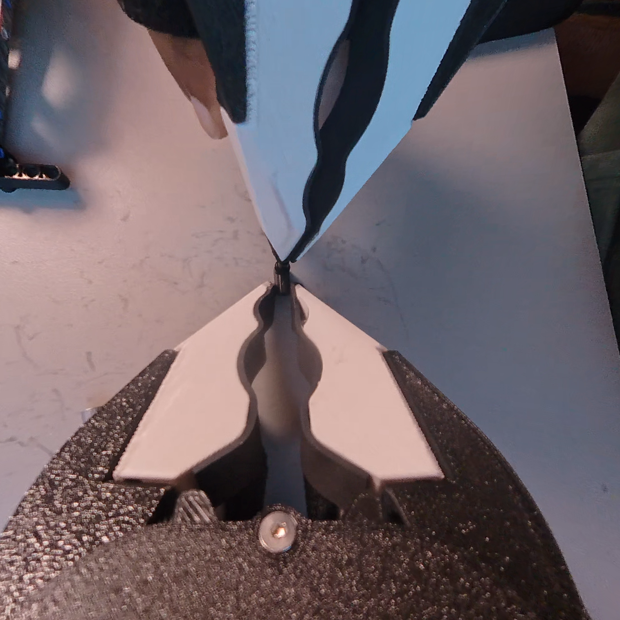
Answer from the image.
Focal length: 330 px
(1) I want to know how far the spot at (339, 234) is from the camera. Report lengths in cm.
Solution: Close to 17.1 centimetres.
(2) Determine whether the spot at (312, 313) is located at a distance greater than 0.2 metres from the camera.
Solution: No
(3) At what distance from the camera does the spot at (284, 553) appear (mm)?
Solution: Estimated at 49 millimetres.
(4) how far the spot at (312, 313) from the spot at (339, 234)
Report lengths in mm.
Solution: My estimate is 69 millimetres.
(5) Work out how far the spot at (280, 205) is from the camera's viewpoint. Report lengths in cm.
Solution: The depth is 10.8 centimetres.
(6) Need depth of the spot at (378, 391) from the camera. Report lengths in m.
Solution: That's 0.084 metres.
